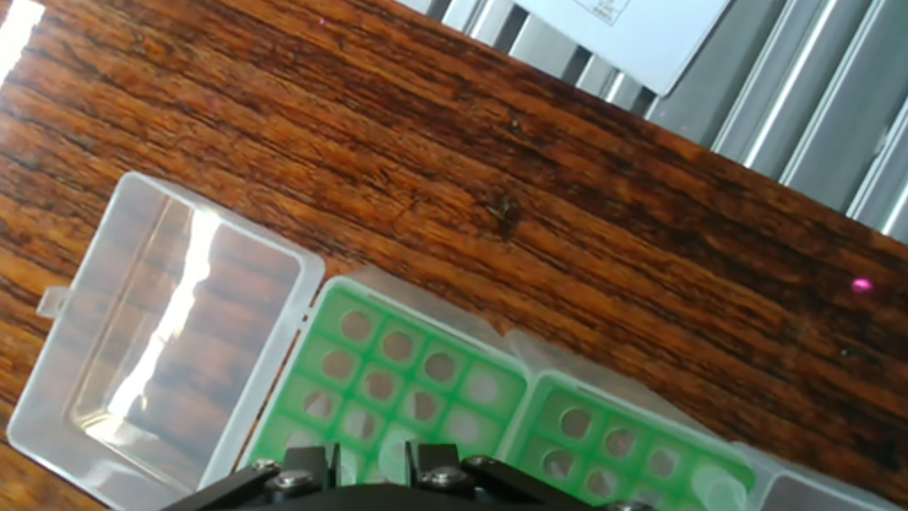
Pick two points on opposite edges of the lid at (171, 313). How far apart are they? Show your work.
Actual size ≈ 15.5 cm
Edges: (88, 490), (221, 209)
Size in the image = √((221 − 88)² + (490 − 209)²) = 311 px
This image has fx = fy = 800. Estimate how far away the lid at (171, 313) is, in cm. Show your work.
Depth = focal length × actual size ÷ size in the image = 800 × 15.5 ÷ 311 = 39.9 cm
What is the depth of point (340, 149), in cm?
42.9
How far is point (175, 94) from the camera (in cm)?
43.2
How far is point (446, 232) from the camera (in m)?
0.428
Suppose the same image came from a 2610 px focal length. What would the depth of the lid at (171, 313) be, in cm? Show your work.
Depth = focal length × actual size ÷ size in the image = 2610 × 15.5 ÷ 311 = 130.1 cm
